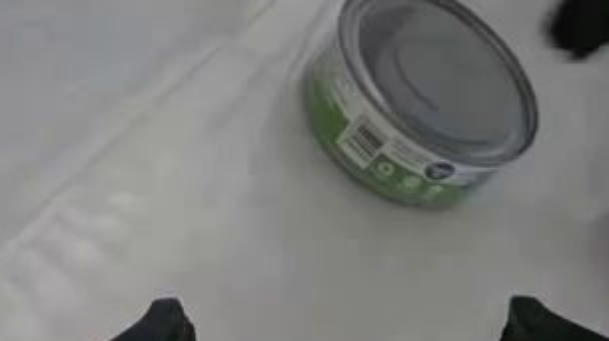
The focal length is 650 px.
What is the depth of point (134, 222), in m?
0.191
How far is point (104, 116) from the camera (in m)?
0.205
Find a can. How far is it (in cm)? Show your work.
Location: (420, 88)
Edges: (337, 19), (491, 172)
Span in pixels = √((491 - 337)² + (172 - 19)²) = 217 px
Physical span ≈ 7.5 cm
Depth = focal length · physical span / span in pixels = 650 · 7.5 / 217 = 22.5 cm
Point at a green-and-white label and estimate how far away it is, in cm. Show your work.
Location: (406, 172)
Edges: (308, 82), (458, 198)
Span in pixels = √((458 - 308)² + (198 - 82)²) = 190 px
Physical span ≈ 6.9 cm
Depth = focal length · physical span / span in pixels = 650 · 6.9 / 190 = 23.6 cm
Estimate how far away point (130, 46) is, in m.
0.223
